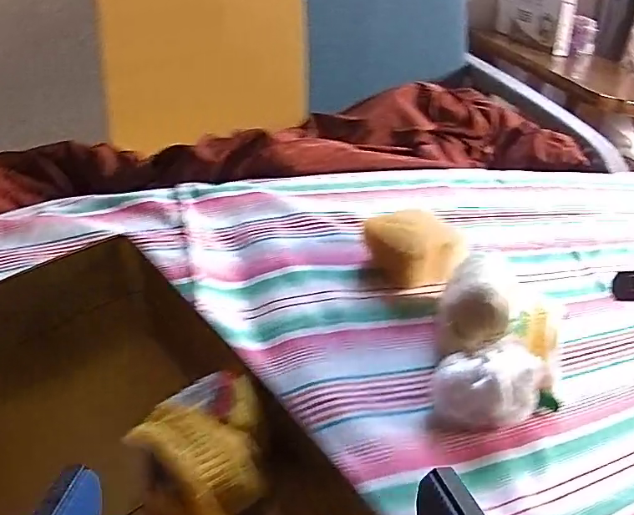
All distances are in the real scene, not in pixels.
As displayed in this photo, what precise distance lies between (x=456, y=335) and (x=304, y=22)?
31.52 inches

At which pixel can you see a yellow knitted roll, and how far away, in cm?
(201,458), 19.2 cm

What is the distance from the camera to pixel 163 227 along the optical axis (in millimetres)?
416

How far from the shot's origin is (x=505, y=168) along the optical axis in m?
0.76

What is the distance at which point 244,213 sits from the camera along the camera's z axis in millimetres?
444

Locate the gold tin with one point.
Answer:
(61,326)

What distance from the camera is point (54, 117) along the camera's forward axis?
84.8cm

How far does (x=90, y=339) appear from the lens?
309 mm

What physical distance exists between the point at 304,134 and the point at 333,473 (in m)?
0.54

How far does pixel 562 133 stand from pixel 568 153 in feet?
0.17

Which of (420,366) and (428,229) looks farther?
(428,229)

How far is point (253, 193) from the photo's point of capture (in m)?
0.46

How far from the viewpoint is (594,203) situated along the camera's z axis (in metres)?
0.55

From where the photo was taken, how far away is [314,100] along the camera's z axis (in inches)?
39.10

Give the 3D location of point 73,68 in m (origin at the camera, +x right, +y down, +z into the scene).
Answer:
(-0.430, -0.362, 0.824)

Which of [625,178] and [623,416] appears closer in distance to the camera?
[623,416]

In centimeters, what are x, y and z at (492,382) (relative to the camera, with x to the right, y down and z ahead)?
(9.9, 6.7, 27.0)

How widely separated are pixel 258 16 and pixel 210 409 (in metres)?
0.86

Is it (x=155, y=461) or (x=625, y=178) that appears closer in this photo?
(x=155, y=461)
